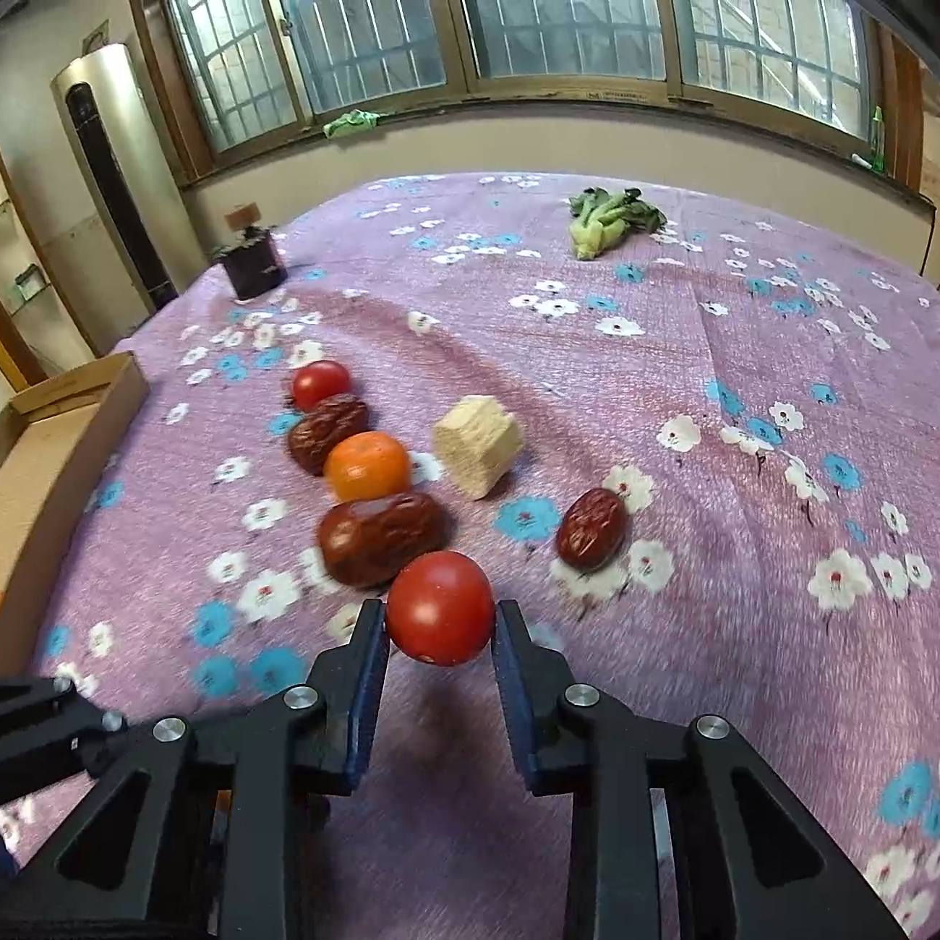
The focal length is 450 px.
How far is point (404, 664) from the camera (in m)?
0.140
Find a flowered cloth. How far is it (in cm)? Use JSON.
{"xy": [792, 419], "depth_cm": 16.9}
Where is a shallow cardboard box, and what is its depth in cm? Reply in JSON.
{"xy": [65, 422], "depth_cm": 29.6}
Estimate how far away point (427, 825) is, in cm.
10.6
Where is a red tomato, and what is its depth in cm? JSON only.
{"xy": [439, 608], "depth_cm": 10.9}
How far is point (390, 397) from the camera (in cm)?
22.4
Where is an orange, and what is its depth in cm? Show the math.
Position in the image: (366, 465)
Opposite edges: (325, 477), (408, 455)
Span in pixels = √((408 - 325)² + (477 - 455)²) = 86 px
Actual span ≈ 3.4 cm
Distance from the camera = focal length × actual span / span in pixels = 450 × 3.4 / 86 = 17.8 cm
